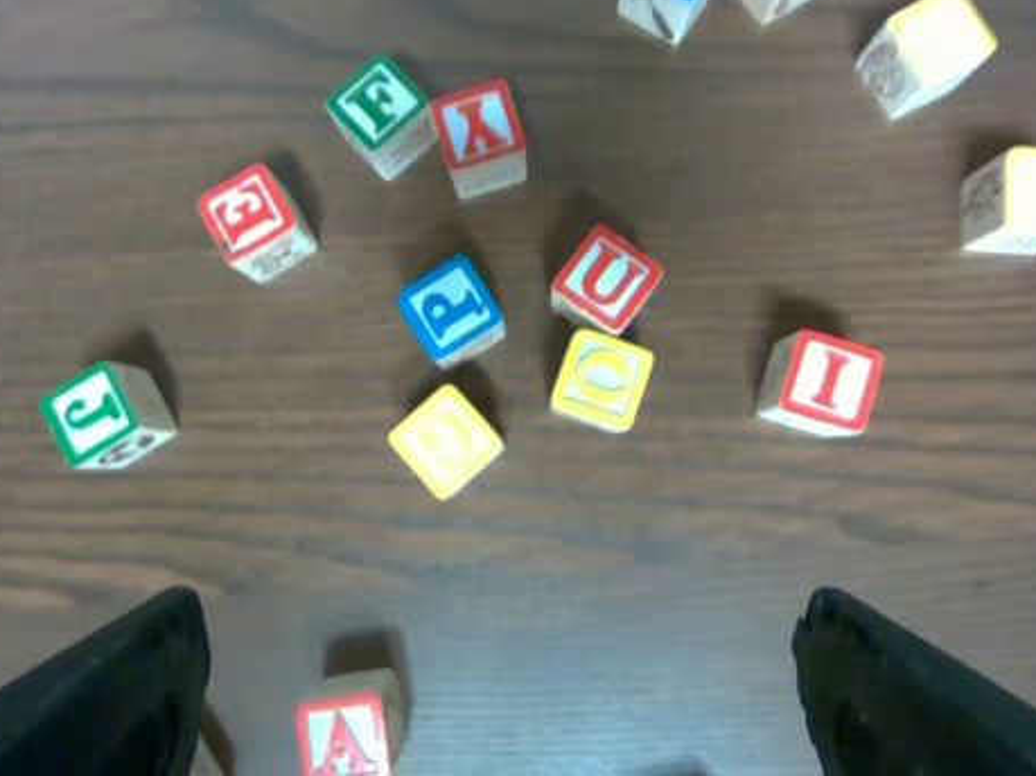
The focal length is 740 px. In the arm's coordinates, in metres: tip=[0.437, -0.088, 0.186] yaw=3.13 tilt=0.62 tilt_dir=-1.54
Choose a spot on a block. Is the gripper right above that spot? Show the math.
Block: pixel (107, 413)
Going straight down, the gripper lands at: (508, 538)
Gap right in the image ≈ -0.147 m
Gap up in the image ≈ 0.045 m
Image right, in the arm's axes = (cos(yaw), sin(yaw)) = (cos(3.13), sin(3.13)) = (-1.000, 0.012)
Image up, in the arm's axes = (-sin(yaw), cos(yaw)) = (-0.012, -1.000)
Move = gap right × image right + gap up × image up = -0.147 × (-1.000, 0.012) + 0.045 × (-0.012, -1.000) = (0.146, -0.047) m
New position = tip + move = (0.437, -0.088) + (0.146, -0.047) = (0.583, -0.135) m
Length of the move = √(0.146² + (-0.047)²) = 0.153 m
Lined up (within 0.02 m)? 0.153 ≥ 0.02, so no
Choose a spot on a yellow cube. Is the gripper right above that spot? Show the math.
Yellow cube: pixel (448, 441)
Going straight down, the gripper lands at: (508, 538)
Gap right in the image ≈ -0.021 m
Gap up in the image ≈ 0.036 m
Image right, in the arm's axes = (cos(yaw), sin(yaw)) = (cos(3.13), sin(3.13)) = (-1.000, 0.012)
Image up, in the arm's axes = (-sin(yaw), cos(yaw)) = (-0.012, -1.000)
Move = gap right × image right + gap up × image up = -0.021 × (-1.000, 0.012) + 0.036 × (-0.012, -1.000) = (0.021, -0.036) m
New position = tip + move = (0.437, -0.088) + (0.021, -0.036) = (0.458, -0.124) m
Length of the move = √(0.021² + (-0.036)²) = 0.042 m
Lined up (within 0.02 m)? 0.042 ≥ 0.02, so no
